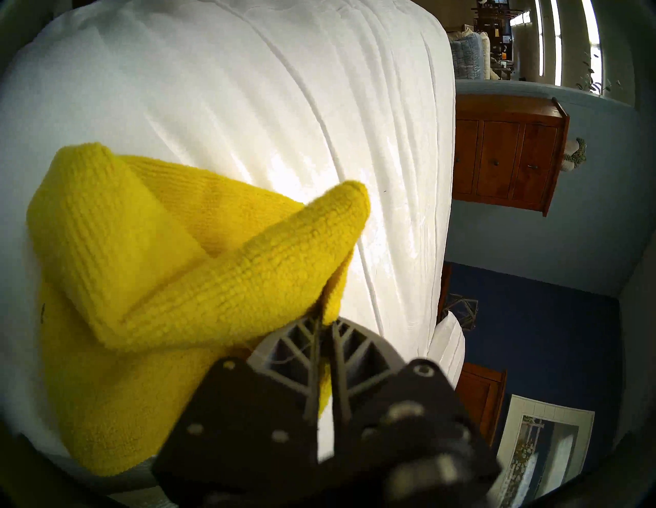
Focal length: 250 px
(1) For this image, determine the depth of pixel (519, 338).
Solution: It's roughly 178.2cm from the lens.
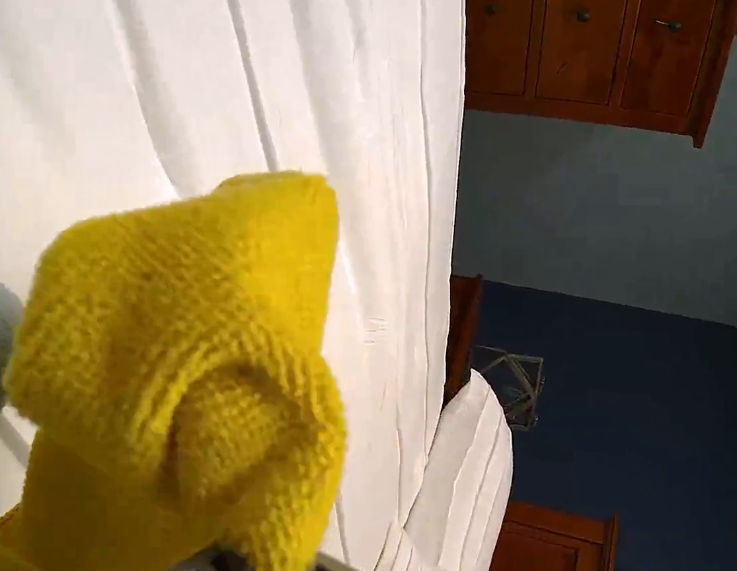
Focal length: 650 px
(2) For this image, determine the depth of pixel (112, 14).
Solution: It's roughly 25.4cm from the lens.
